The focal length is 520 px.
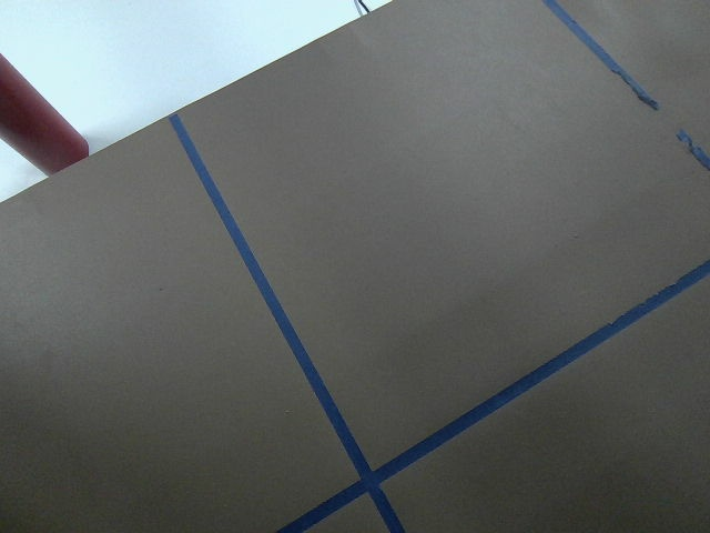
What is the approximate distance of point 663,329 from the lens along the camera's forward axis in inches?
16.50

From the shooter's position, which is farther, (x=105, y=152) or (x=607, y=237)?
(x=105, y=152)

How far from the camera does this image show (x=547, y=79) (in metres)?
0.51

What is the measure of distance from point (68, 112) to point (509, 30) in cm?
55.3

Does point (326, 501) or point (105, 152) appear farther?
point (105, 152)

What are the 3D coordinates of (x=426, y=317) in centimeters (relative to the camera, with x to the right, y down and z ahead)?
(6.0, 4.0, 43.8)

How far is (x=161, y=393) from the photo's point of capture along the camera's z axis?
0.43 m

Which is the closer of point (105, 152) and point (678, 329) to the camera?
point (678, 329)

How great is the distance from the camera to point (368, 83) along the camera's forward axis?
1.718 ft

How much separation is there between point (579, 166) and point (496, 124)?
0.09m

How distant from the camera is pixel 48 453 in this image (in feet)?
1.39

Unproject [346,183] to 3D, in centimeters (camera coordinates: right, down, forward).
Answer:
(-0.8, -8.1, 48.7)

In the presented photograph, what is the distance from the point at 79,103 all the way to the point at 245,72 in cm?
22.3

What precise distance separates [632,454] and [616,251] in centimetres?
16.6

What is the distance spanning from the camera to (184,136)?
1.703ft

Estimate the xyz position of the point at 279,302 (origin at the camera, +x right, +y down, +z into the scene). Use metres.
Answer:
(-0.067, 0.029, 0.452)

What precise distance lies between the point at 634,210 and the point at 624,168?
1.68 inches

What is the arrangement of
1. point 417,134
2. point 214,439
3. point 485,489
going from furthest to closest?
point 417,134 → point 214,439 → point 485,489

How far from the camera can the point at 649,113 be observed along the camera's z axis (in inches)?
19.22

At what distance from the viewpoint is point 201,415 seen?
424 mm

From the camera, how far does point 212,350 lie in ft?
1.45

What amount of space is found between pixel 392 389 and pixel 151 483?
0.20 m

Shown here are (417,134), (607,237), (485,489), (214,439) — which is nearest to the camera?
(485,489)
